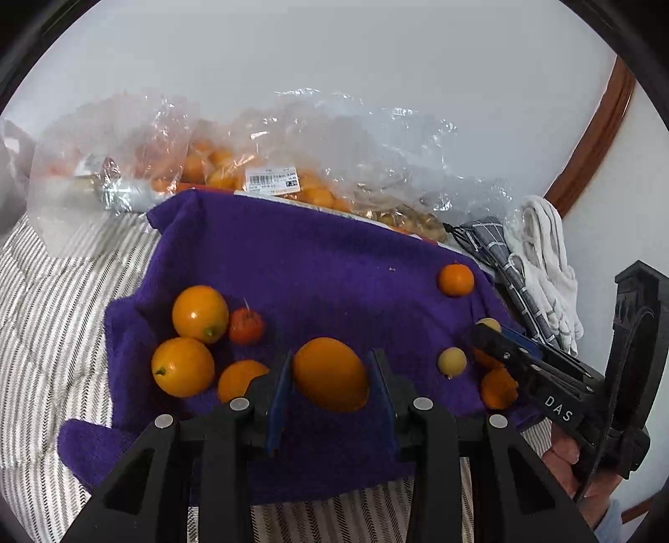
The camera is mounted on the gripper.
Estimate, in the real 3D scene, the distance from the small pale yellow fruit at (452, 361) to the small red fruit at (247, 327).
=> about 153 millimetres
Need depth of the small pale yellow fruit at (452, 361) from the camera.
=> about 181 millimetres
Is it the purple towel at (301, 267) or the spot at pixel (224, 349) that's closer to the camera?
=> the spot at pixel (224, 349)
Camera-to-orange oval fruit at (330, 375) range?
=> about 105 millimetres
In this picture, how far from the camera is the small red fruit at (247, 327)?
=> about 139 millimetres
